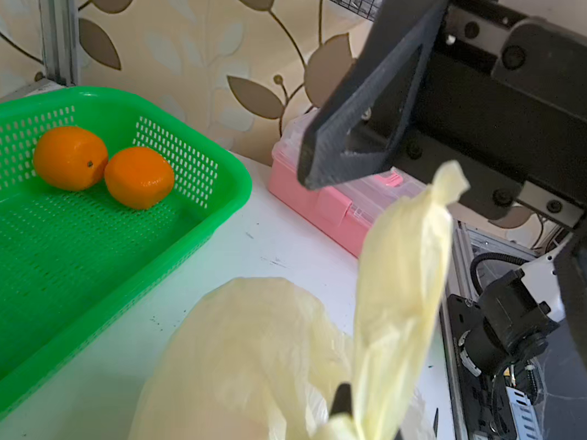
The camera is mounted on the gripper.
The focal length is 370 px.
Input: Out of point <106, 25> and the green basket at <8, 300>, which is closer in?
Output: green basket at <8, 300>
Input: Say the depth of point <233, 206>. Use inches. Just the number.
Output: 18.5
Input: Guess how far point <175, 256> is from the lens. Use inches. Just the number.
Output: 15.8
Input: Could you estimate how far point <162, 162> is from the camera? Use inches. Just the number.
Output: 20.5
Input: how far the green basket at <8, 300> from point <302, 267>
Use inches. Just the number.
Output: 12.3
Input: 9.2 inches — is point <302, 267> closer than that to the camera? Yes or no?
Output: no
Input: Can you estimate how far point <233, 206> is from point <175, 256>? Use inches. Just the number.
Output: 3.7
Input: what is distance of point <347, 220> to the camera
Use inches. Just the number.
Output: 21.7
